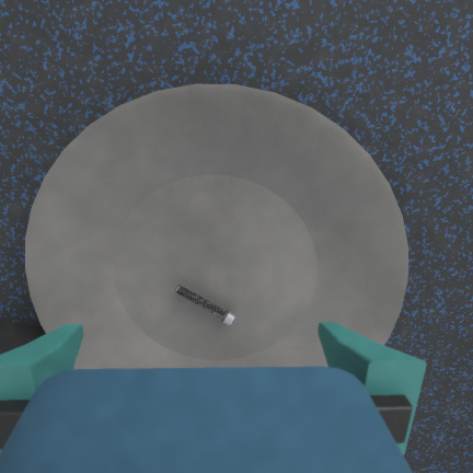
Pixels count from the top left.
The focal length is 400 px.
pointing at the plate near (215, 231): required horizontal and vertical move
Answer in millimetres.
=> 8 millimetres right / 15 millimetres up
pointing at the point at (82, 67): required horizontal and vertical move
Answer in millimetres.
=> 61 millimetres left / 104 millimetres up
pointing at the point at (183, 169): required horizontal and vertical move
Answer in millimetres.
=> 9 millimetres left / 52 millimetres up
